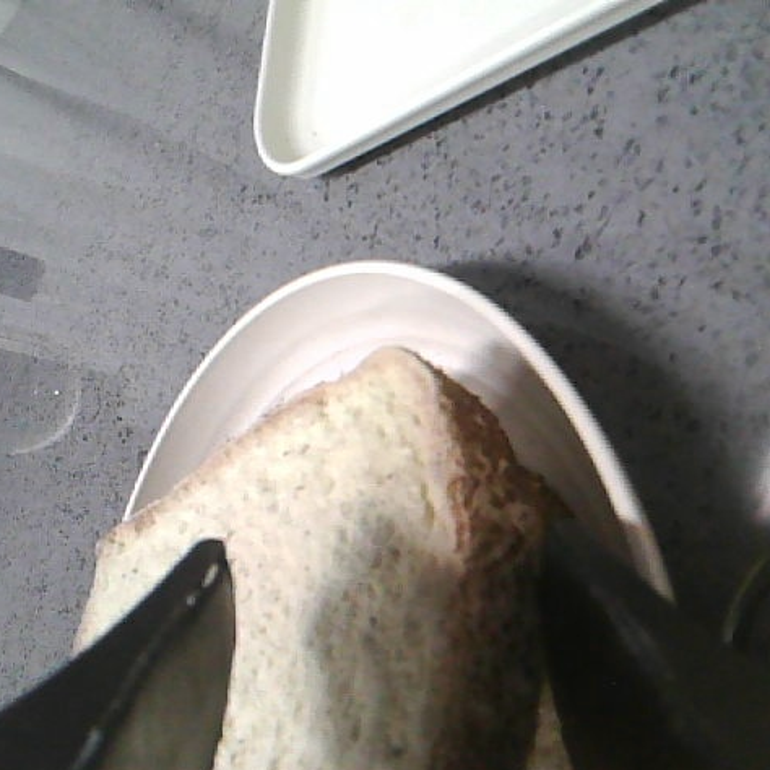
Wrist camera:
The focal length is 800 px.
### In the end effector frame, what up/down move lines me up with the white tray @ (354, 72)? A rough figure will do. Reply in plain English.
From the hand camera's perspective, the white tray @ (354, 72) is offset from the gripper centerline by 7 cm up.

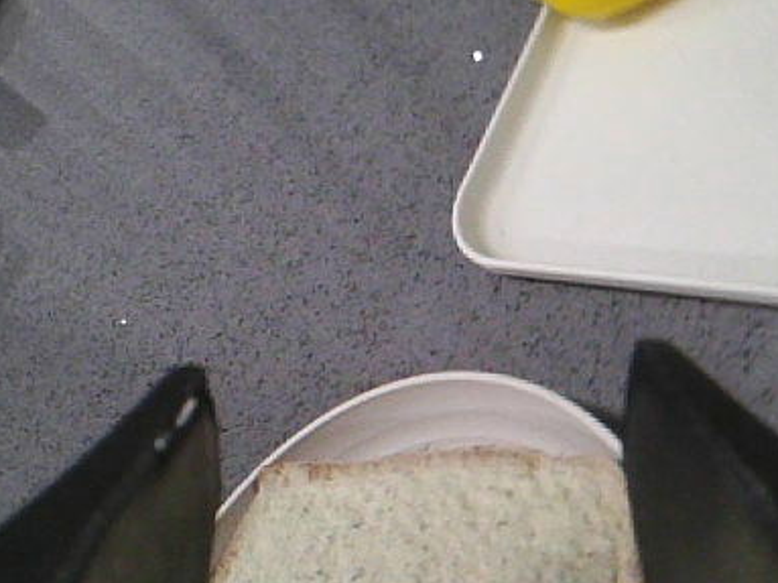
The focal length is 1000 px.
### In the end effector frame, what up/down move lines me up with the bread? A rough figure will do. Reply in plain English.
From the hand camera's perspective, the bread is offset from the gripper centerline by 12 cm down.

